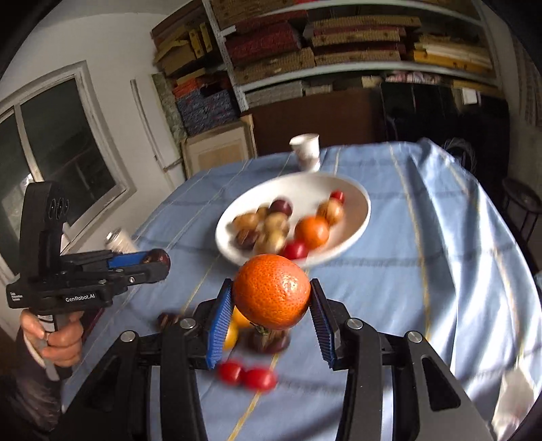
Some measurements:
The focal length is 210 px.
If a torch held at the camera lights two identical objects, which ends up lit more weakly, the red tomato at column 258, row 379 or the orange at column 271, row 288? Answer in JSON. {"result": "the red tomato"}
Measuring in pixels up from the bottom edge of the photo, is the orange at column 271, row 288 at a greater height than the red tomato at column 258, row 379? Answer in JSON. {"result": "yes"}
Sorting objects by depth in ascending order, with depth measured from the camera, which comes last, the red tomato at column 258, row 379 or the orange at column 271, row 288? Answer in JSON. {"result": "the red tomato"}
